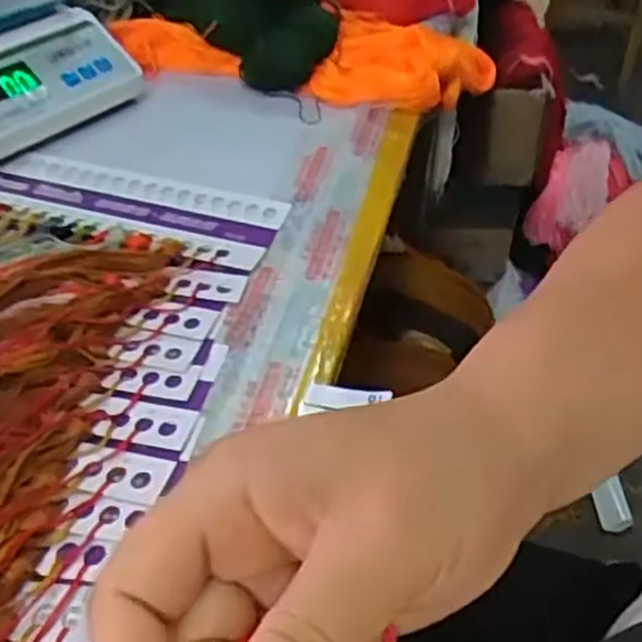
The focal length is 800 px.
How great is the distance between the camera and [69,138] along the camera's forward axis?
2.082ft

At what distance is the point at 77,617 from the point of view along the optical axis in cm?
36.6

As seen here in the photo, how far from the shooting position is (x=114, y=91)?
2.151 feet

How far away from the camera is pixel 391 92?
0.681 meters

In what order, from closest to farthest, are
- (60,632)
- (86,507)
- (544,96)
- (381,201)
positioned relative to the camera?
(60,632) < (86,507) < (381,201) < (544,96)

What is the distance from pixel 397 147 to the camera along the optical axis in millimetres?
655

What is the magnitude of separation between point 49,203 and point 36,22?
16.8cm

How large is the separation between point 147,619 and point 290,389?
0.939ft

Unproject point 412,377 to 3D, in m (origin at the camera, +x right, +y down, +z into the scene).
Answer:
(0.101, 0.062, 0.876)

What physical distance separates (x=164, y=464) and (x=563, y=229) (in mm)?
1123

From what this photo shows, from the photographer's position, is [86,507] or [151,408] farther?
[151,408]

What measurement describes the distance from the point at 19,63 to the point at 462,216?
2.791ft

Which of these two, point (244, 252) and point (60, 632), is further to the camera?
point (244, 252)

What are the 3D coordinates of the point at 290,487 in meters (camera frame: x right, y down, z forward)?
(-0.007, 0.040, 0.195)

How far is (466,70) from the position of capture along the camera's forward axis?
726 millimetres

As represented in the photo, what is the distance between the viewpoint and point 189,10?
2.363 ft

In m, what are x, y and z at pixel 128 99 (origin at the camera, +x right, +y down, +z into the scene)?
(-0.159, -0.185, 0.667)

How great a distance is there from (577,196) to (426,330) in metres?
0.628

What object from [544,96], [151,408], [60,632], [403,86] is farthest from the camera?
[544,96]

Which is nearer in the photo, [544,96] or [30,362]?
[30,362]

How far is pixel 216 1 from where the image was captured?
27.46 inches

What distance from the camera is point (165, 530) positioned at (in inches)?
7.44

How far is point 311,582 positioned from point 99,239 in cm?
41.2
